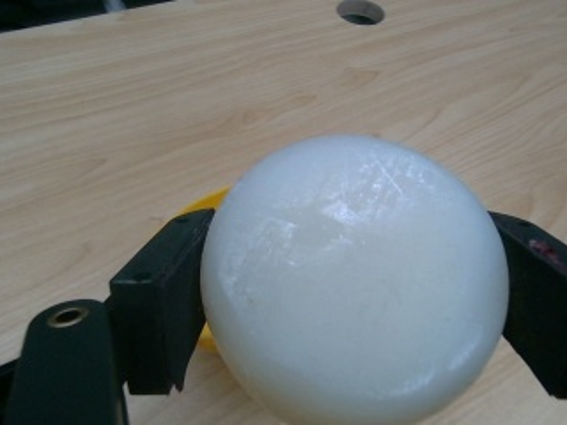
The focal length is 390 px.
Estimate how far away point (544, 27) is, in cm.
40.6
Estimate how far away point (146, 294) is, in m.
0.066
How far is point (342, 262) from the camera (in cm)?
7.2
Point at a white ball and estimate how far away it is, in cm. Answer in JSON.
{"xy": [357, 291], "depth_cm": 7.1}
